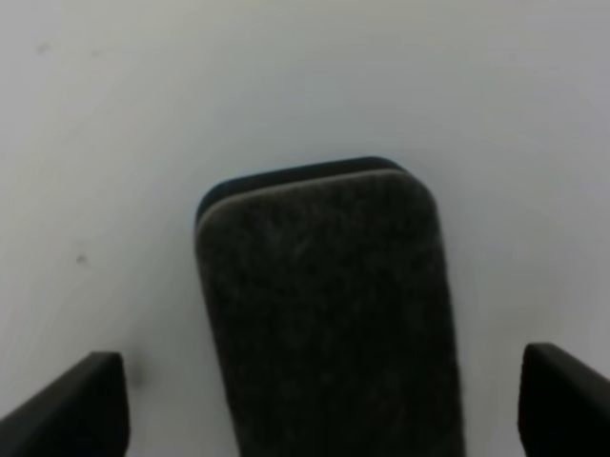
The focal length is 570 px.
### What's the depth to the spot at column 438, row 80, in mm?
122 mm.

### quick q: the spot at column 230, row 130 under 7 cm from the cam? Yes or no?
No.

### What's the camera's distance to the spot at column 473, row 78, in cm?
12.3 cm.

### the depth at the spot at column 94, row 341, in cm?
13.0 cm.

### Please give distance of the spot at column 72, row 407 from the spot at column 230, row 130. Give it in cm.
6.0 cm.

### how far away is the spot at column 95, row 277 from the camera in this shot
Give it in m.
0.125 m.

